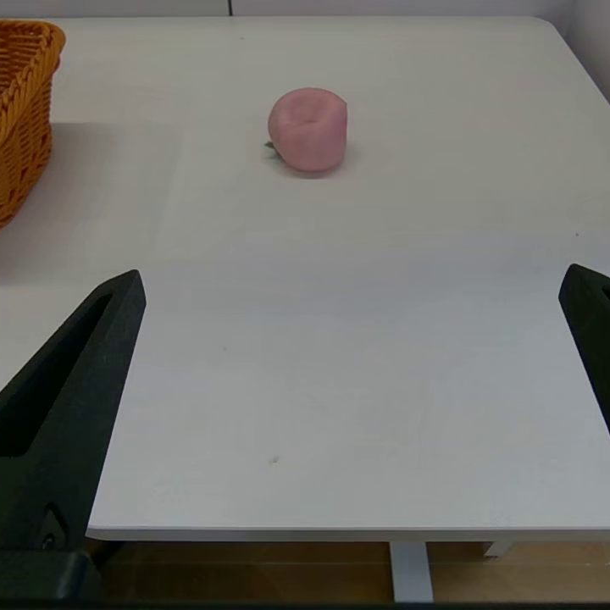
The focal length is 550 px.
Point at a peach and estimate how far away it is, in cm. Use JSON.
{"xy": [309, 117], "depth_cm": 41.5}
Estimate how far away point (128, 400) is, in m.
0.292
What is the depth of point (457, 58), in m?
0.568
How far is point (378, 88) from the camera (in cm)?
52.4
